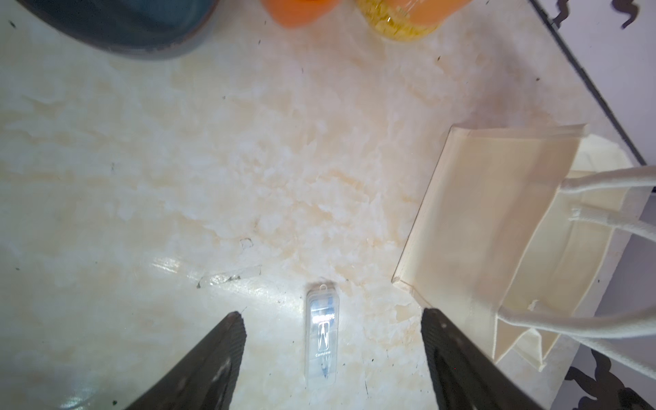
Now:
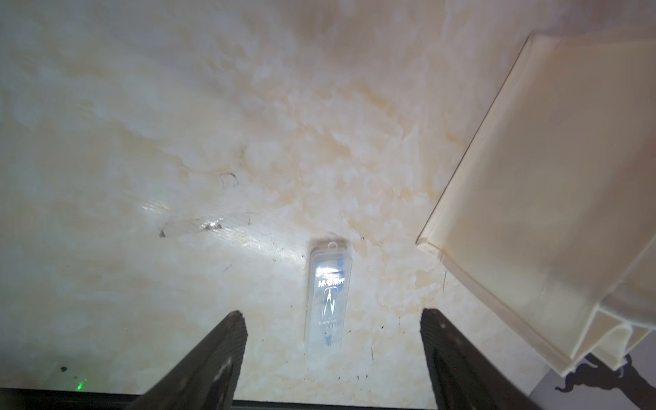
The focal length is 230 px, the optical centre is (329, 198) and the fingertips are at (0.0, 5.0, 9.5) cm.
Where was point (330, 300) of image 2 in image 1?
[323, 333]
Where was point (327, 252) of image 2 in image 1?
[320, 293]
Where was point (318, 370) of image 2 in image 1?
[318, 404]
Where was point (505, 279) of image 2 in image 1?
[451, 305]
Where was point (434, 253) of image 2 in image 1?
[406, 289]
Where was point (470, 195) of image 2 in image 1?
[427, 240]
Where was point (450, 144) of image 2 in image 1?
[406, 203]
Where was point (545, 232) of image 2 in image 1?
[469, 266]
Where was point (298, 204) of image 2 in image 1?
[296, 257]
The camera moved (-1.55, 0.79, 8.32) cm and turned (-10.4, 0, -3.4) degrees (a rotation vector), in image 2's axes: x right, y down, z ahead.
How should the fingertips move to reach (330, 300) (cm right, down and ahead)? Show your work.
Same point in image 1: (323, 333)
Lens distortion: small, but non-square pixels can throw off triangulation
Estimated depth ≈ 24.0 cm
Right of the camera ≈ 0.1 cm
Down from the camera ≈ 10.0 cm
Offset = (right, down, depth) − fingertips = (0.1, 10.0, 24.0) − (0.0, 5.0, 9.5) = (0.1, 5.0, 14.5) cm
Is that point where the fingertips would close? no
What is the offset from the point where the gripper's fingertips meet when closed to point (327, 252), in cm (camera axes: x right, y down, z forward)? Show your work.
Same point in image 1: (320, 293)
Lens distortion: small
Without the rotation = (320, 293) rotated by (10.4, 0, 3.4) degrees = (316, 246)
Parallax in x = 316 − 327 = -11 px
Pixels from centre = 316 − 329 = -13 px
Depth = (focal length × move right − pixels from centre × move ahead) / parallax = (230 × (-1.55) − (-13) × 8.32) / (-11) = (-356.5 − (-108.16)) / (-11) = -248.34 / (-11) = 22.6 cm
Right of the camera ≈ -0.2 cm
Down from the camera ≈ 5.0 cm
Offset = (right, down, depth) − fingertips = (-0.2, 5.0, 22.6) − (0.0, 5.0, 9.5) = (-0.2, 0.0, 13.1) cm
Is that point where the fingertips would close? no
